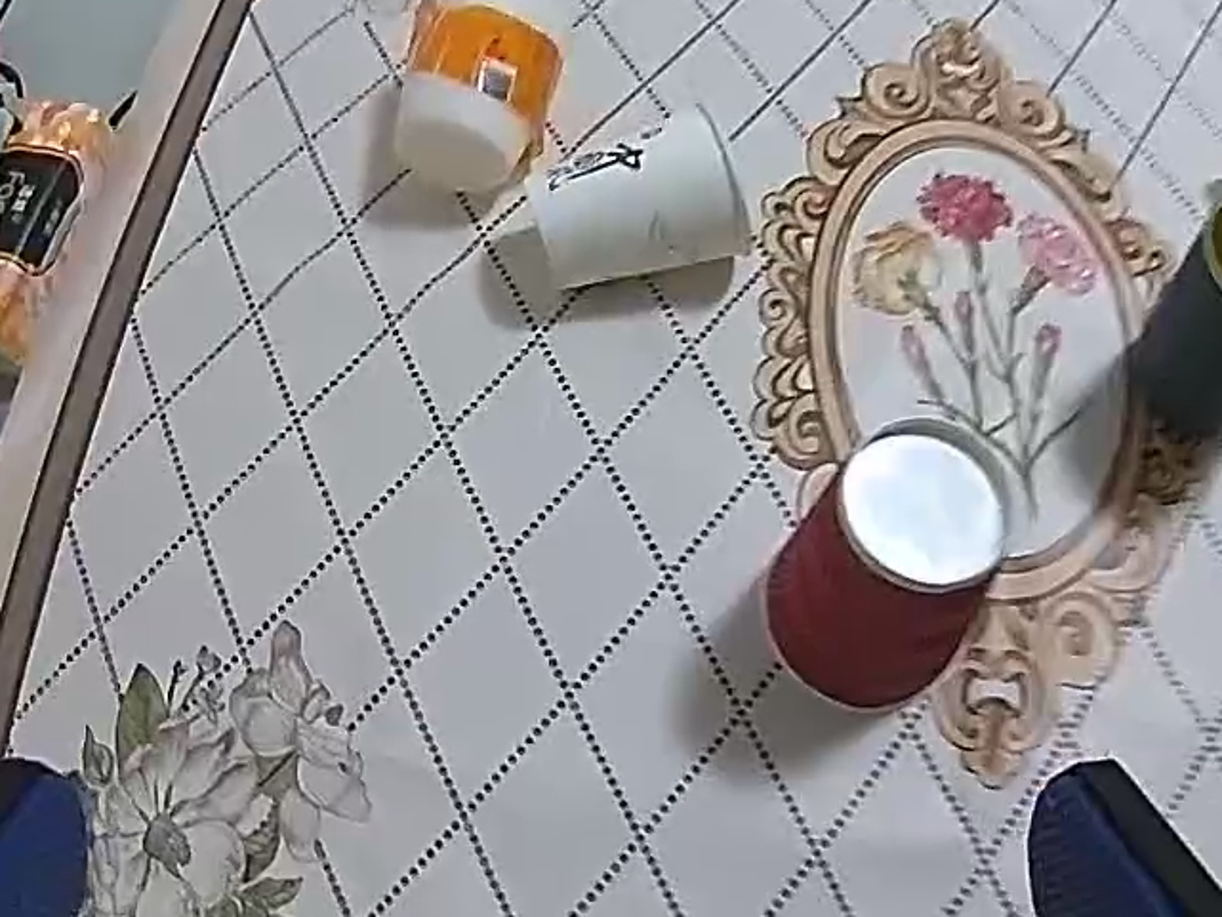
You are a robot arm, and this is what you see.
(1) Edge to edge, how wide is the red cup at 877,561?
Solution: 71 millimetres.
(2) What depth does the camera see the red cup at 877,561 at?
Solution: 369 millimetres.
